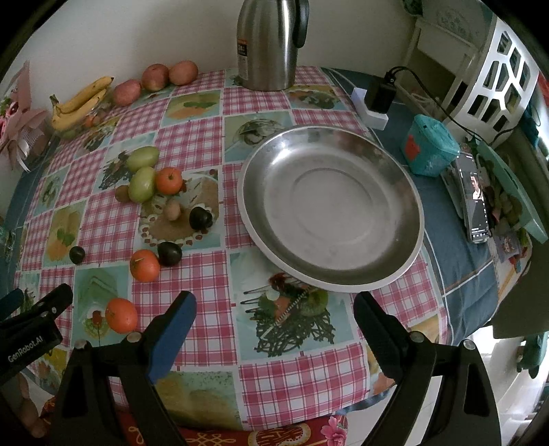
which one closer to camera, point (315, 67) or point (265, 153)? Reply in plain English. For point (315, 67) versus point (265, 153), closer to the camera is point (265, 153).
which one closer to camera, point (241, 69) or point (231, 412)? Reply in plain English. For point (241, 69) versus point (231, 412), closer to the camera is point (231, 412).
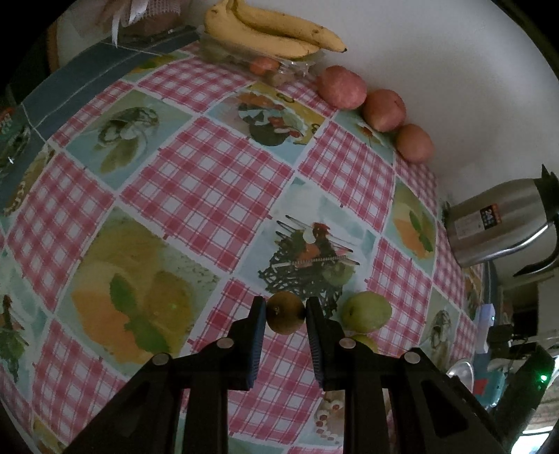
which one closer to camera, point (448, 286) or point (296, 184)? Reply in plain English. For point (448, 286) versus point (296, 184), closer to the camera is point (296, 184).
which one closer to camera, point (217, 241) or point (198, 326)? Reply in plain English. For point (217, 241) versus point (198, 326), closer to the camera is point (198, 326).
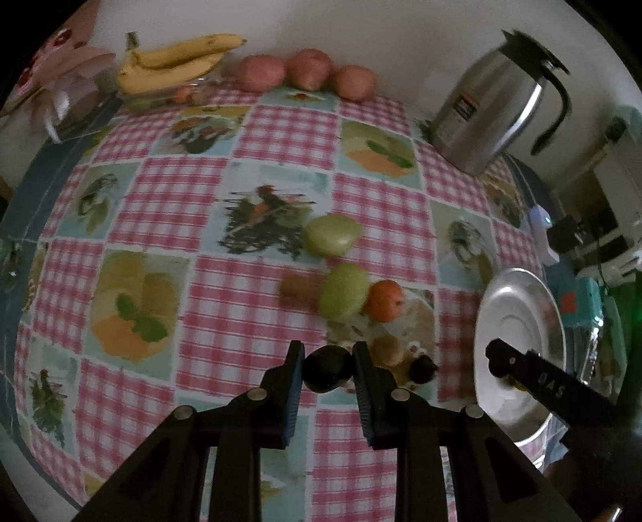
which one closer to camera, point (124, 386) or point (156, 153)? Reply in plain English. For point (124, 386) versus point (156, 153), closer to the camera is point (124, 386).
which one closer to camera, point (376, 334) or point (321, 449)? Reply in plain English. For point (376, 334) versus point (321, 449), closer to the camera is point (321, 449).
